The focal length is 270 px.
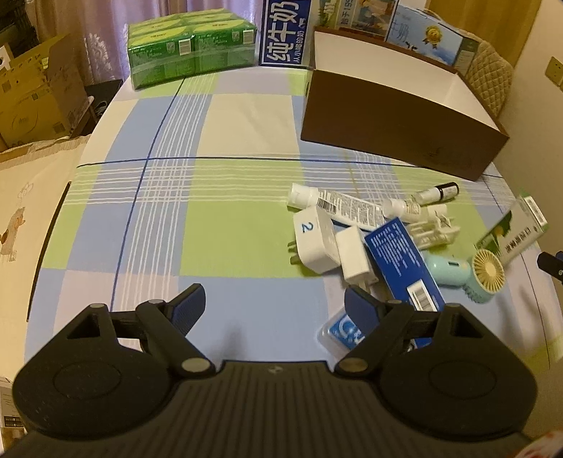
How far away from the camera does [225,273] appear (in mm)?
270

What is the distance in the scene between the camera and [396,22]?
0.487 meters

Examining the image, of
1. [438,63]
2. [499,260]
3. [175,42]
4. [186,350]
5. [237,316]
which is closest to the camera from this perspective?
[186,350]

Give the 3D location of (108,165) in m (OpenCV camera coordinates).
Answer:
(-0.256, -0.093, 0.331)

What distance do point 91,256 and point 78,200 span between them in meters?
0.100

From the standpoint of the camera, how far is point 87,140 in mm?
726

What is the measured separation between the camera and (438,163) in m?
0.388

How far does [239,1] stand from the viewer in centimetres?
104.5

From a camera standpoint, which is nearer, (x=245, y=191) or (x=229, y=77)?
(x=245, y=191)

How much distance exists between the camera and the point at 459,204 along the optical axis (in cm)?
36.6

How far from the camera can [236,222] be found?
30.5 centimetres

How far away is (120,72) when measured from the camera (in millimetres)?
1240

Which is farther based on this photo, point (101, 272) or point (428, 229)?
point (428, 229)

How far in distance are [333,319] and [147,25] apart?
700 millimetres

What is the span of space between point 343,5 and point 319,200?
43.9cm

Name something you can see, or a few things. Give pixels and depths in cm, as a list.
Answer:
- blue box (404, 260): 22.3 cm
- green shrink-wrapped pack (191, 47): 41.5 cm
- tube (339, 204): 31.8 cm
- checked tablecloth (209, 223): 30.0 cm

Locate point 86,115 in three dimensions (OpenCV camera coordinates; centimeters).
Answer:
(-94.1, -54.5, 96.2)

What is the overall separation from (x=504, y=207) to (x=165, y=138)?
2.003ft
